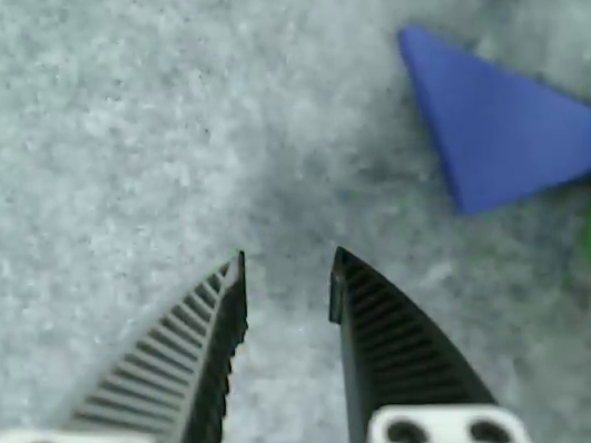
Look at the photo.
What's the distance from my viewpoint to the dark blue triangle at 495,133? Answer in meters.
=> Depth: 0.109 m.
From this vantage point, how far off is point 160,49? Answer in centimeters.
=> Estimated at 12.5 cm.
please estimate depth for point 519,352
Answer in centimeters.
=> 12.4 cm, roughly.
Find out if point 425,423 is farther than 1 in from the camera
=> yes
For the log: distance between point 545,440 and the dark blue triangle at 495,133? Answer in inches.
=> ~3.1 in
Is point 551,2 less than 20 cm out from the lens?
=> yes
